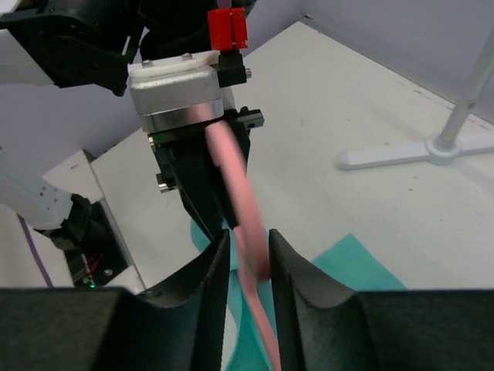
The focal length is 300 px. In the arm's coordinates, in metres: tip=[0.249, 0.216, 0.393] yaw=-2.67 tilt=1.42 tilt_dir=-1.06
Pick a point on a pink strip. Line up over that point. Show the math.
Pink strip: at (249, 227)
Where the gripper would land: (312, 325)
Error right in the picture ≈ 0.003 m
Error up in the picture ≈ -0.007 m, ignoring height (the point only appears above the landing spot because of the viewpoint)
Picture right, in the arm's axes = (cos(yaw), sin(yaw)) = (cos(-2.67), sin(-2.67)) = (-0.891, -0.454)
Picture up, in the arm's axes = (-sin(yaw), cos(yaw)) = (0.454, -0.891)
Move = error right × picture right + error up × picture up = 0.003 × (-0.891, -0.454) + (-0.007) × (0.454, -0.891) = (-0.006, 0.005) m
Target = tip + move = (0.249, 0.216) + (-0.006, 0.005) = (0.243, 0.221) m
Length of the move = √((-0.006)² + 0.005²) = 0.008 m
Lined up before moving (within 0.02 m)? 0.008 < 0.02, so yes
